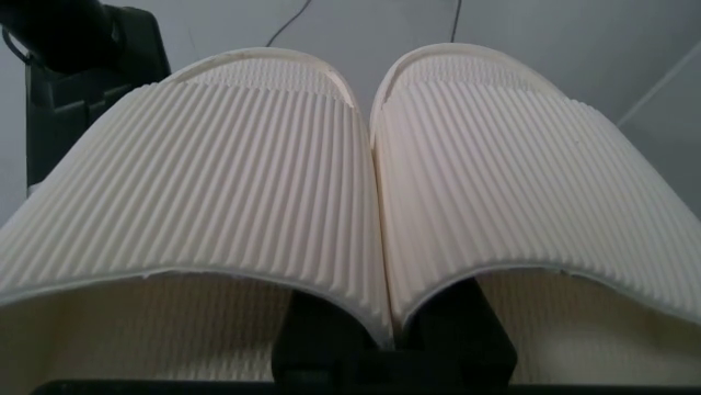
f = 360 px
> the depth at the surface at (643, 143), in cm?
31.1 cm.
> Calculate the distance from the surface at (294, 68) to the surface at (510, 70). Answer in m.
0.100 m.
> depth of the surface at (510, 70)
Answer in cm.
16.4 cm.
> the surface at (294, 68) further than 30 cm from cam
Nope.
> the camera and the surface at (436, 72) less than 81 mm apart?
Nope.
